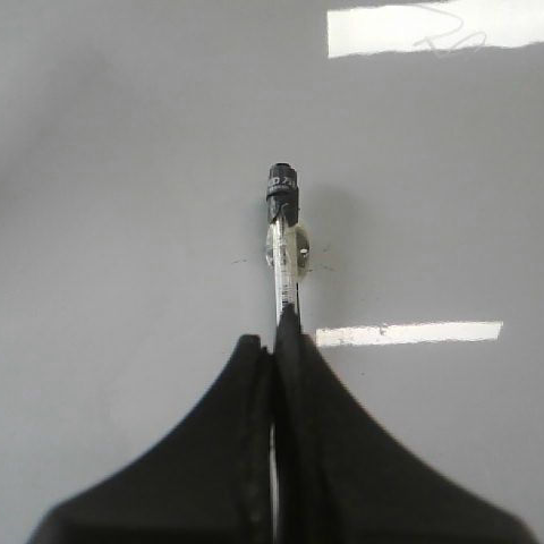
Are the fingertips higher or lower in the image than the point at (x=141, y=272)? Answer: lower
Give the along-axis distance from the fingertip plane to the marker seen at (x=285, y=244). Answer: 23.7 cm
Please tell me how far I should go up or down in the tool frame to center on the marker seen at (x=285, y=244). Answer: down 5.0 cm
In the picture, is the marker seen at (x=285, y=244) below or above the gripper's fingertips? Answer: above
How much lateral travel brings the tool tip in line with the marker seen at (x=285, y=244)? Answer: right 0.9 cm
